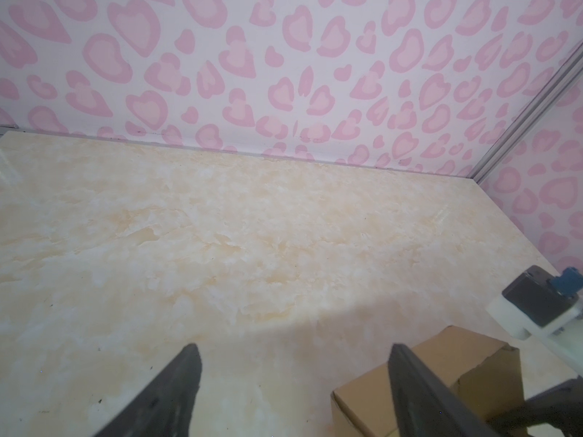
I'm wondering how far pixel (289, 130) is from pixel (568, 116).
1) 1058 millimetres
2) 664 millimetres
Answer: 2
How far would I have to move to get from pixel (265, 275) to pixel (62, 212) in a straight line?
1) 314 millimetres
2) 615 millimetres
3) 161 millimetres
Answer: 1
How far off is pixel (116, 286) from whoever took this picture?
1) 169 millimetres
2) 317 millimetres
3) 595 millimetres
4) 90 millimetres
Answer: 2
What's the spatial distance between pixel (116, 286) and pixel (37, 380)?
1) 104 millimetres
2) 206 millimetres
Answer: 1
